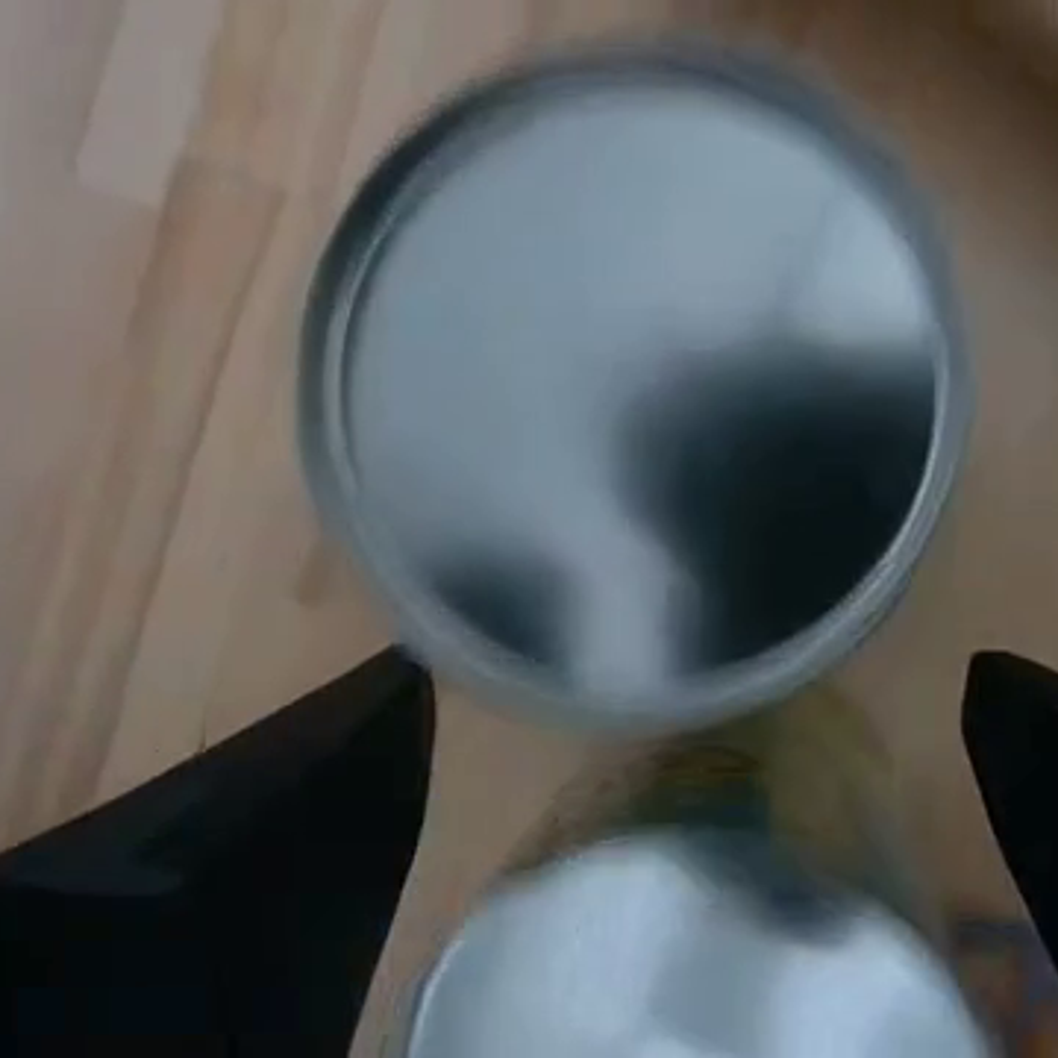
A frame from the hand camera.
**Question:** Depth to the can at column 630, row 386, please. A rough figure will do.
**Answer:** About 9 centimeters.

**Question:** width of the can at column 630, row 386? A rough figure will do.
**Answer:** About 6 centimeters.

